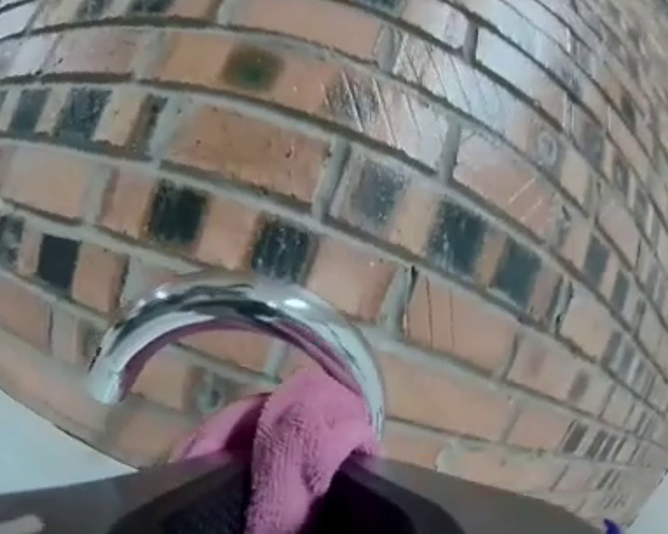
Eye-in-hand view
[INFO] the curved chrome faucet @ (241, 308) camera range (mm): 86
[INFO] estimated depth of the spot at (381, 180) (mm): 184
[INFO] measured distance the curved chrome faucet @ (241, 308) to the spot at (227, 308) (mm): 5
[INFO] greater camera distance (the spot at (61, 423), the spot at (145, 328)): spot at (61, 423)
